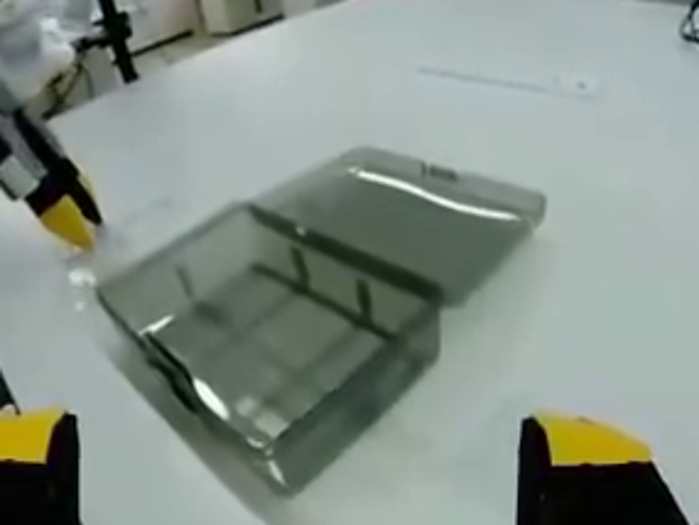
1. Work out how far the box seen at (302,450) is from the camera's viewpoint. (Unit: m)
0.205 metres
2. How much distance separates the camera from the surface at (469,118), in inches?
19.5 inches
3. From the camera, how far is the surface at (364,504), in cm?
20.9 centimetres
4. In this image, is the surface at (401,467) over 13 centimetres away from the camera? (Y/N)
Y
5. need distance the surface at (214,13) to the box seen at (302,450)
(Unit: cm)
512.8 centimetres
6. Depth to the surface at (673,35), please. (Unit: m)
0.654 metres
